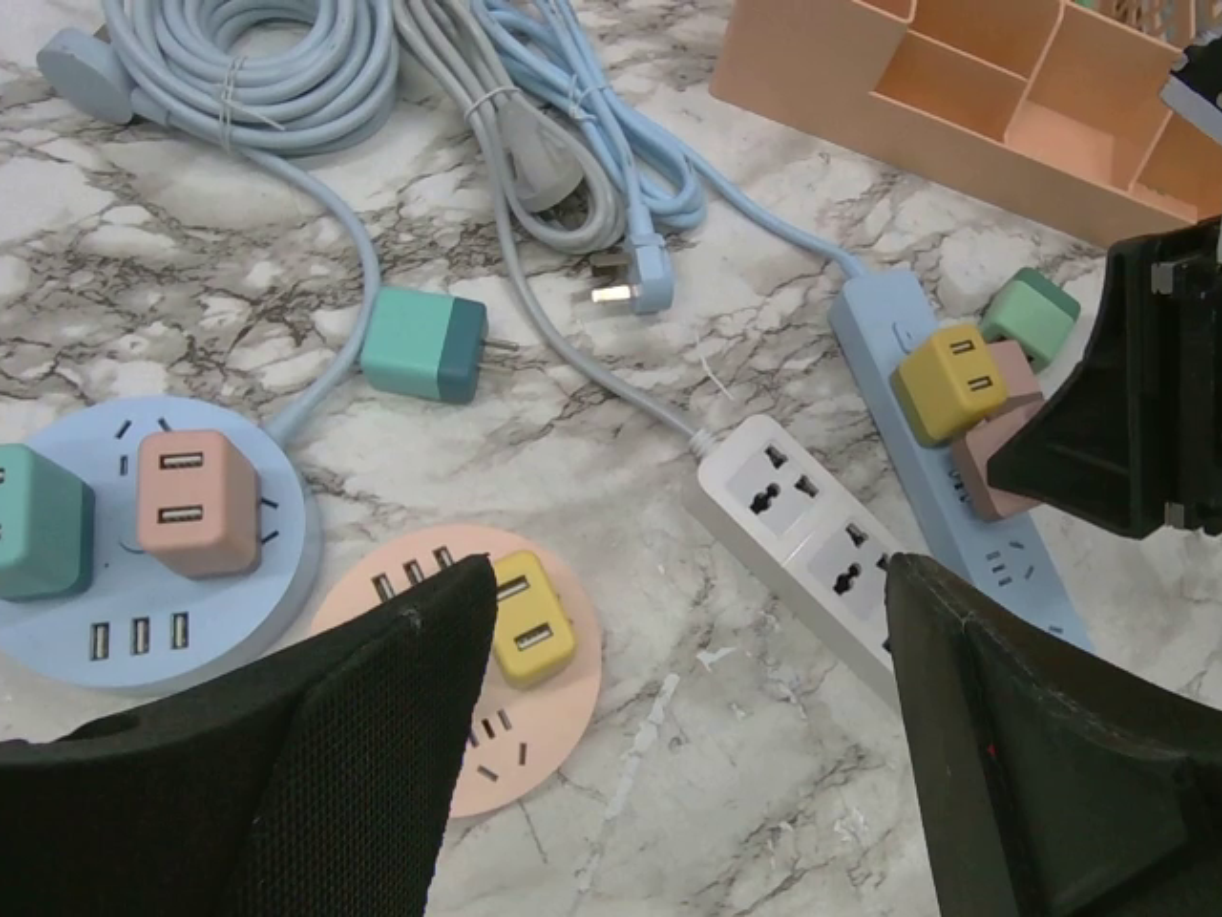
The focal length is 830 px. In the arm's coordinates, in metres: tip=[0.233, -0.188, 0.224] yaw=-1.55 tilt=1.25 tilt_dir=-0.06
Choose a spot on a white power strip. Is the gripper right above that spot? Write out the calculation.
White power strip: at (772, 505)
Spot straight below the gripper: (588, 687)
Error right in the picture ≈ 0.074 m
Error up in the picture ≈ 0.078 m
Picture right, in the arm's axes = (cos(yaw), sin(yaw)) = (cos(-1.55), sin(-1.55)) = (0.021, -1.000)
Picture up, in the arm's axes = (-sin(yaw), cos(yaw)) = (1.000, 0.021)
Move = error right × picture right + error up × picture up = 0.074 × (0.021, -1.000) + 0.078 × (1.000, 0.021) = (0.080, -0.072) m
New position = tip + move = (0.233, -0.188) + (0.080, -0.072) = (0.313, -0.260) m
Length of the move = √(0.080² + (-0.072)²) = 0.108 m
Lined up (within 0.02 m)? 0.108 ≥ 0.02, so no
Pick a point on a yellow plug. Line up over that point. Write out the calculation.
Yellow plug: at (535, 644)
Spot straight below the gripper: (588, 687)
Error right in the picture ≈ -0.023 m
Error up in the picture ≈ 0.008 m
Picture right, in the arm's axes = (cos(yaw), sin(yaw)) = (cos(-1.55), sin(-1.55)) = (0.021, -1.000)
Picture up, in the arm's axes = (-sin(yaw), cos(yaw)) = (1.000, 0.021)
Move = error right × picture right + error up × picture up = -0.023 × (0.021, -1.000) + 0.008 × (1.000, 0.021) = (0.008, 0.023) m
New position = tip + move = (0.233, -0.188) + (0.008, 0.023) = (0.241, -0.165) m
Length of the move = √(0.008² + 0.023²) = 0.024 m
Lined up before moving (within 0.02 m)? 0.024 ≥ 0.02, so no
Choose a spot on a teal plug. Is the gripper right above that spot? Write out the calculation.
Teal plug: at (12, 505)
Spot straight below the gripper: (588, 687)
Error right in the picture ≈ -0.180 m
Error up in the picture ≈ 0.044 m
Picture right, in the arm's axes = (cos(yaw), sin(yaw)) = (cos(-1.55), sin(-1.55)) = (0.021, -1.000)
Picture up, in the arm's axes = (-sin(yaw), cos(yaw)) = (1.000, 0.021)
Move = error right × picture right + error up × picture up = -0.180 × (0.021, -1.000) + 0.044 × (1.000, 0.021) = (0.040, 0.181) m
New position = tip + move = (0.233, -0.188) + (0.040, 0.181) = (0.273, -0.007) m
Length of the move = √(0.040² + 0.181²) = 0.185 m
Lined up (within 0.02 m)? 0.185 ≥ 0.02, so no
